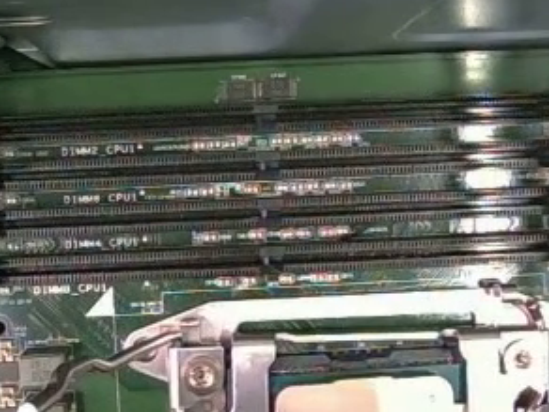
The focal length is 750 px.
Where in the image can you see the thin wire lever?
(72, 371)

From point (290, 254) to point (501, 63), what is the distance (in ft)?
0.21

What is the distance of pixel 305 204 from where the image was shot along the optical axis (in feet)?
0.54

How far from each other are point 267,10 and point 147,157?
47 mm

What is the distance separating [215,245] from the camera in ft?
0.54

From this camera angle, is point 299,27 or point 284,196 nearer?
point 299,27

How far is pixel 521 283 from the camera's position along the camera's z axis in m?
0.17

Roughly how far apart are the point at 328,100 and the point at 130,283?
0.194ft

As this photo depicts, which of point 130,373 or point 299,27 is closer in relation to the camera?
point 299,27

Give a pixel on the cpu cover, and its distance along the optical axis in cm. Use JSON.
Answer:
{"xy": [241, 407], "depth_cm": 16.0}

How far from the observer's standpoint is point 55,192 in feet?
0.52

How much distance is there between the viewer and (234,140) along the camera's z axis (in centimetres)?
16.3

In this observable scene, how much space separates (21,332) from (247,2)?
0.09m

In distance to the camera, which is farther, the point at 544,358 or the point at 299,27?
the point at 544,358

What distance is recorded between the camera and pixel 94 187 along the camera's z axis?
0.16m

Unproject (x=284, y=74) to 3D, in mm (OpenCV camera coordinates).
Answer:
(2, -29, 164)

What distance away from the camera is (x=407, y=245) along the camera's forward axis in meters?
0.17

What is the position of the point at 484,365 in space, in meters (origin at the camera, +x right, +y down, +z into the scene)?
(0.045, 0.034, 0.165)

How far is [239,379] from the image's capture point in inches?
6.28
